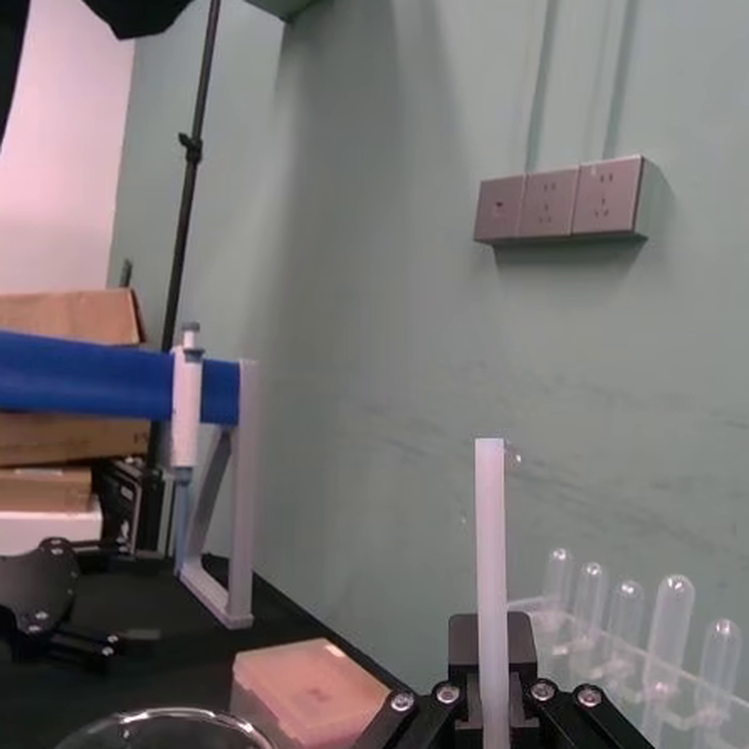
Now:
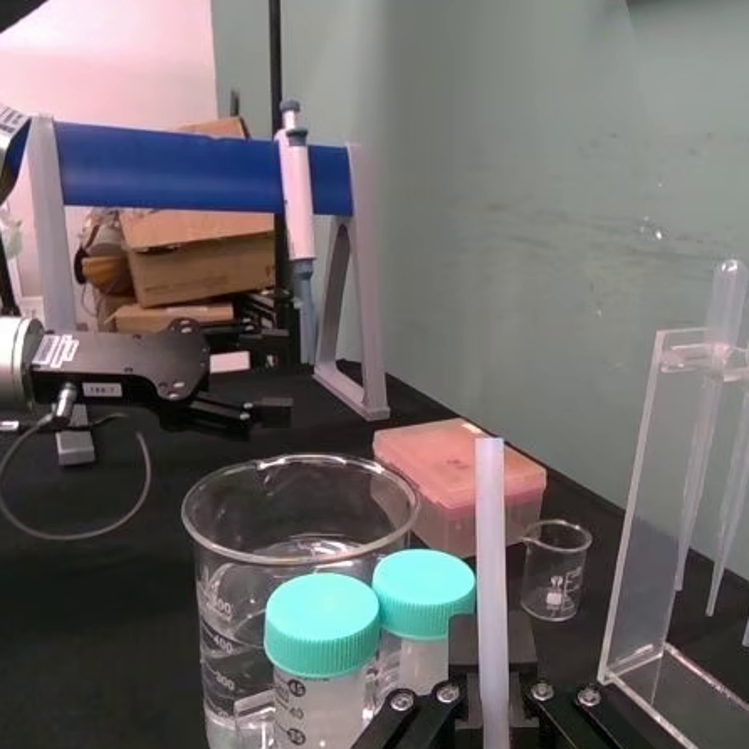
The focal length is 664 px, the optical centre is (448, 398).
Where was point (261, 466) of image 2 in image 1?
[123, 720]
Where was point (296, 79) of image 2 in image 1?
[193, 263]
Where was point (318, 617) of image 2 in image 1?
out of view
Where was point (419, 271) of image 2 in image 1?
[294, 459]
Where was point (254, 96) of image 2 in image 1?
[148, 269]
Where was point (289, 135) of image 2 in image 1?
[186, 352]
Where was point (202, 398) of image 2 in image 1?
[64, 631]
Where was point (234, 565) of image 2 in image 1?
out of view
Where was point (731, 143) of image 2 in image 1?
[577, 389]
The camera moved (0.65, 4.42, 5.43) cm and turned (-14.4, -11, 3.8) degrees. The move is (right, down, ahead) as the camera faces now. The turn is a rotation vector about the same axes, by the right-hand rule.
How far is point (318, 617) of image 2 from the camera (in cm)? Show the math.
Same point in image 1: out of view, so can't triangulate
Depth by eye ≈ 19.4 cm
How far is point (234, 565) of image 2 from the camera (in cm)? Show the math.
Same point in image 1: out of view, so can't triangulate
Depth by eye ≈ 23.1 cm
